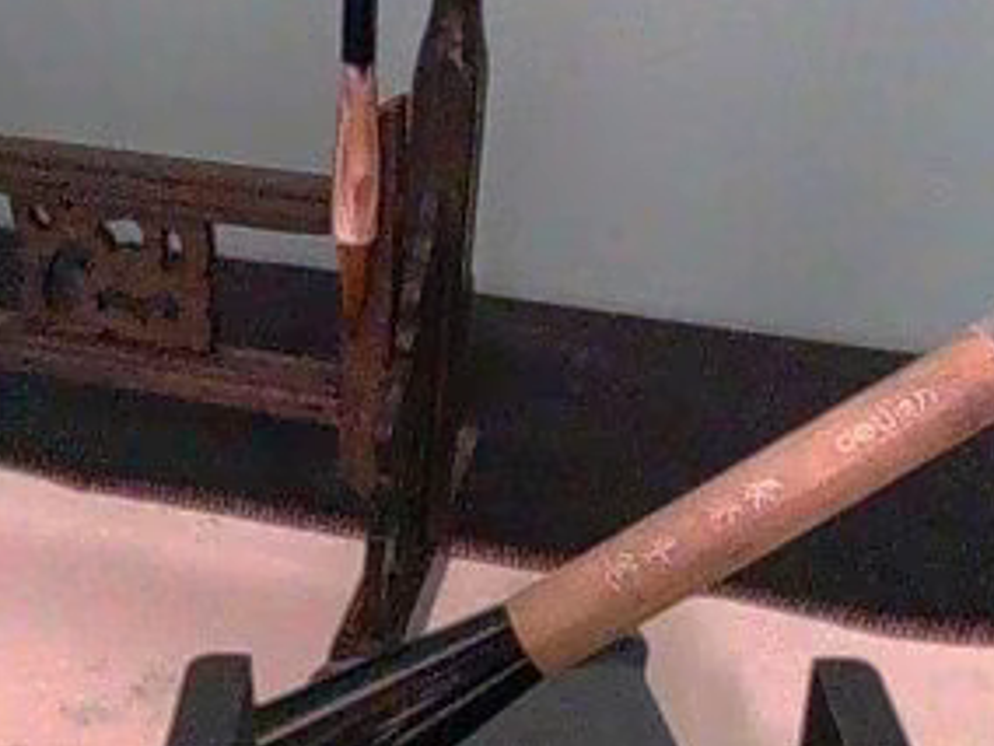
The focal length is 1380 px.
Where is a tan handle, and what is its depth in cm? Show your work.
Pixel: (932, 404)
Endpoints: (742, 463), (785, 539)
Span in the image = √((785 − 742)² + (539 − 463)²) = 87 px
Physical span ≈ 1.3 cm
Depth = focal length × physical span ÷ span in the image = 1380 × 1.3 ÷ 87 = 20.6 cm
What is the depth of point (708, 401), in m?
0.43
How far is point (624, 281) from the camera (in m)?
0.49
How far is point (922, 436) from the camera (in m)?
0.20
